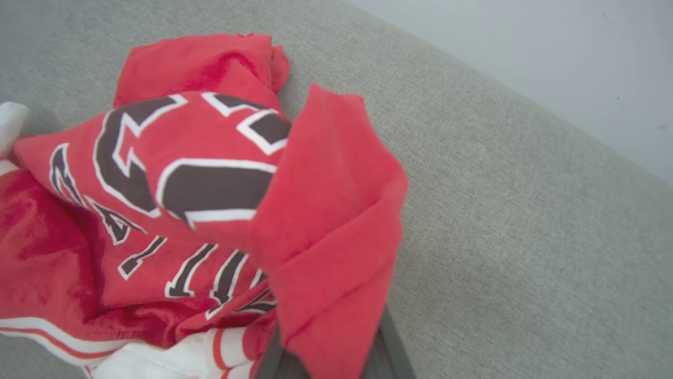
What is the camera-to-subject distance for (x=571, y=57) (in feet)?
1.160

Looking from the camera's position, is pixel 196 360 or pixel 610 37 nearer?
pixel 196 360

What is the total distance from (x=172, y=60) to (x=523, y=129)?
269 mm

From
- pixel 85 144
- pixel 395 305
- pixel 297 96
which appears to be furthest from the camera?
pixel 297 96

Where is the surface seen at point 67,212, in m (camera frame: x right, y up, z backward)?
(-0.144, -0.012, -0.141)

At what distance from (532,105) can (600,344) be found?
20.3cm

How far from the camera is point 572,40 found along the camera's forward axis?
34.0 cm

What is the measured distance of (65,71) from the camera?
0.714 feet

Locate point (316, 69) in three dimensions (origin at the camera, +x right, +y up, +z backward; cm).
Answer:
(-1.7, 9.9, -24.2)

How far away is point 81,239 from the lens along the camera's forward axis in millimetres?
137

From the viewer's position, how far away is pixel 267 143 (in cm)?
8.0

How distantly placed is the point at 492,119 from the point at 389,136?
0.098 m

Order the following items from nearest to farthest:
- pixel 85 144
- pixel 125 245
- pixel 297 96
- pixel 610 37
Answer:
1. pixel 85 144
2. pixel 125 245
3. pixel 297 96
4. pixel 610 37

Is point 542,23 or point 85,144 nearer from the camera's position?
point 85,144

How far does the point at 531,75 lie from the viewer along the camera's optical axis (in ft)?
1.296

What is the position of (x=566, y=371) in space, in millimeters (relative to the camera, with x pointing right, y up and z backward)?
(146, -115, -164)

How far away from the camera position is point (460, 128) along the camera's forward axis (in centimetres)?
23.4

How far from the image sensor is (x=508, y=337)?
0.169 m

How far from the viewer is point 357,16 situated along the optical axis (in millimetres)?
290

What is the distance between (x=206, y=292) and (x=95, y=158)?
0.069 metres

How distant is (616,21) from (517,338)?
0.358m

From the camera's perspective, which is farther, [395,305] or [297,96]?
[297,96]

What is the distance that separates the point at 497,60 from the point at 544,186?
26.2 cm
